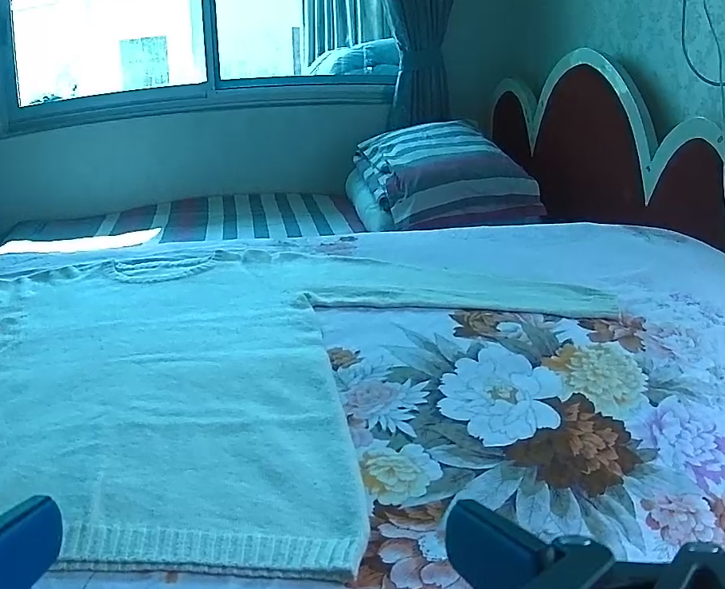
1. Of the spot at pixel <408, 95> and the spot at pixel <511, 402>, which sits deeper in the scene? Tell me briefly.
It's the spot at pixel <408, 95>.
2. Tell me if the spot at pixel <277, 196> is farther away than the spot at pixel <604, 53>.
Yep
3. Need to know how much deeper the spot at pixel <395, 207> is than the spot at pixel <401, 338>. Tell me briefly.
Close to 1.16m.
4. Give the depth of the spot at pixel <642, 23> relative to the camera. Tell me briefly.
About 1.48m from the camera.
